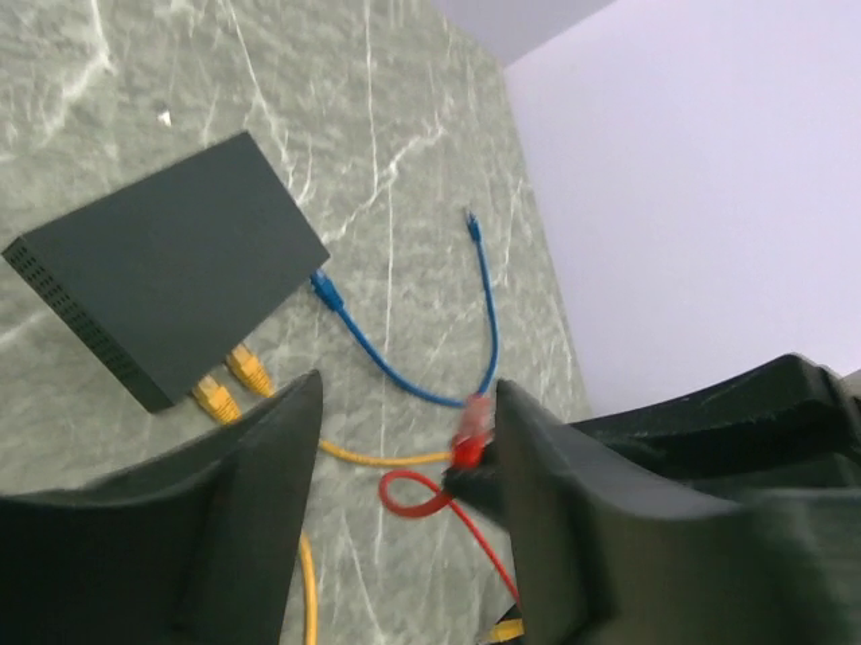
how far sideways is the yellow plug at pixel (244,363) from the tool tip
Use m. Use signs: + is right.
-0.102
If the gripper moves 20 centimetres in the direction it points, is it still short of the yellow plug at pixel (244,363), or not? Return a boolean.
false
